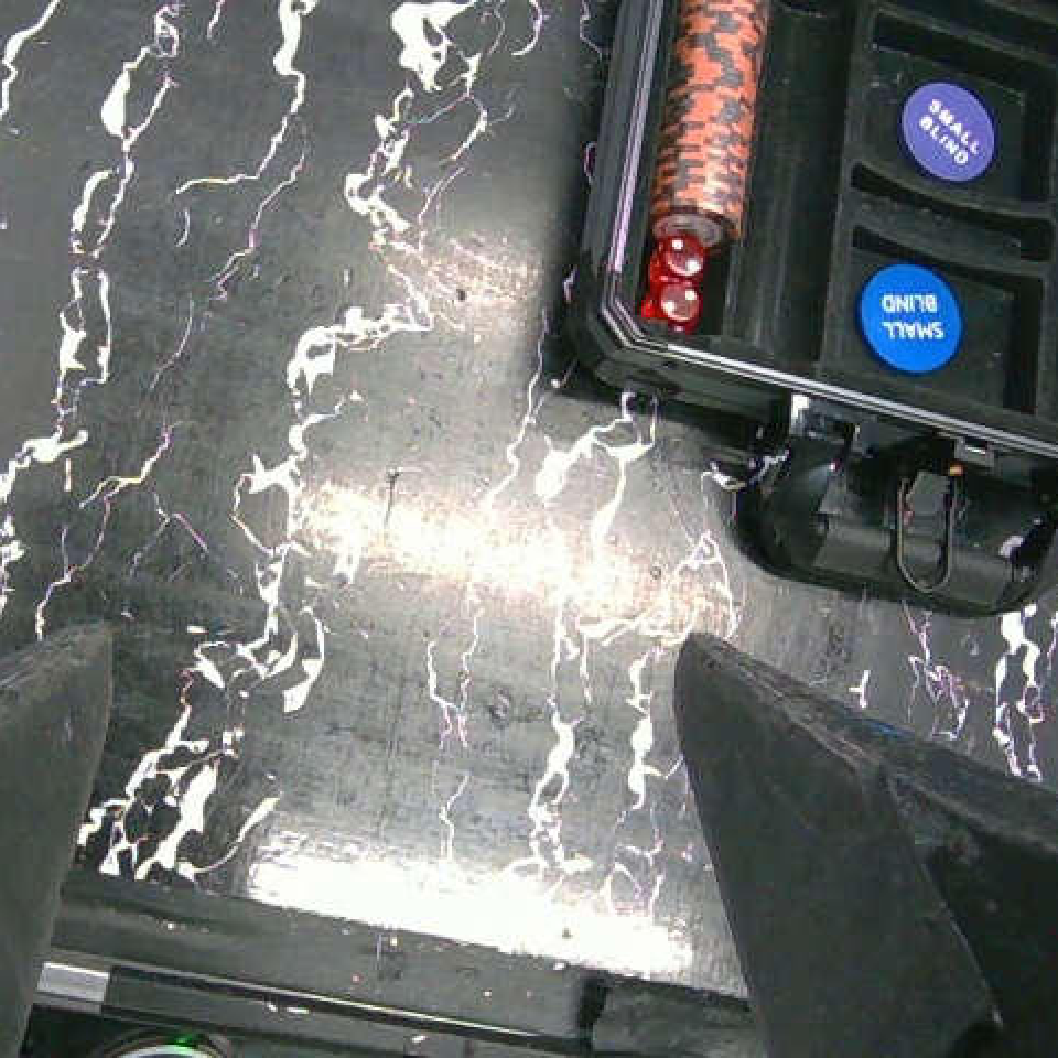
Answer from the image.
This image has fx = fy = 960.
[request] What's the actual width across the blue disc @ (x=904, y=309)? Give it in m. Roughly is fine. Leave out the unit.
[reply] 0.05
